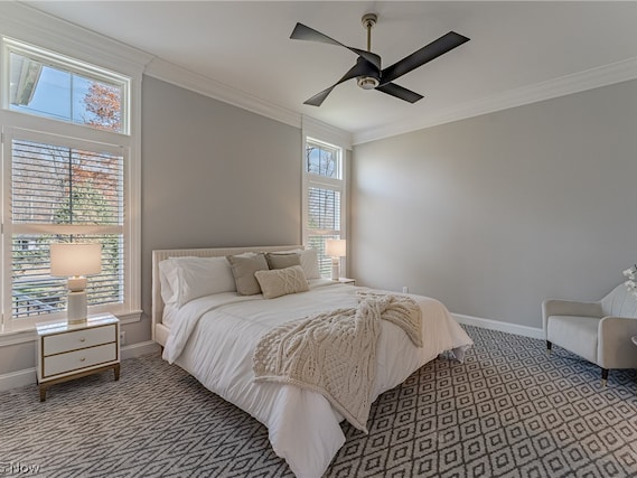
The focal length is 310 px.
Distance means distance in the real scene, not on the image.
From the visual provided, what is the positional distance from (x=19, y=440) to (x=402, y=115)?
5256 mm

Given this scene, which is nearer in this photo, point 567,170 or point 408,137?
point 567,170

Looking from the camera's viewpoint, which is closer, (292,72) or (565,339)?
(565,339)

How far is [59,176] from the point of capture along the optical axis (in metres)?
2.85

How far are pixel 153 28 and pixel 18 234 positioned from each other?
2130 millimetres

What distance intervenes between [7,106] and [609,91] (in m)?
5.85

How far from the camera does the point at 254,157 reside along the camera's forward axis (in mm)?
4328

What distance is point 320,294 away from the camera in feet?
10.3

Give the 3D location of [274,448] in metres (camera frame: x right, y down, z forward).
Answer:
(-0.22, 1.06, 1.57)

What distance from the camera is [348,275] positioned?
19.0 feet

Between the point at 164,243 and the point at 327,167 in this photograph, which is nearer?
the point at 164,243

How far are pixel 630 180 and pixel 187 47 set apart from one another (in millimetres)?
4841

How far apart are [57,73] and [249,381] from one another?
325 centimetres

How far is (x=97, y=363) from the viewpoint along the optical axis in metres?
2.67

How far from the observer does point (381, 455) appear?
1.81 m

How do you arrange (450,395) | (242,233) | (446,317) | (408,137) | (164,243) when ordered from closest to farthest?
(450,395) → (446,317) → (164,243) → (242,233) → (408,137)

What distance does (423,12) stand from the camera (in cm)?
249

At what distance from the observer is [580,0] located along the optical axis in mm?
2292

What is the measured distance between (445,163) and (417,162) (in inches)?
18.2

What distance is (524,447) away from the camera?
185 centimetres

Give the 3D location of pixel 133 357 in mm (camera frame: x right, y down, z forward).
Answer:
(-1909, 1230, 3272)

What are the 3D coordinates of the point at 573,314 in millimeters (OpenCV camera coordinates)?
(2701, 790, 3122)

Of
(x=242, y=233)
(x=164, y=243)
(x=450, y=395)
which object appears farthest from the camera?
(x=242, y=233)
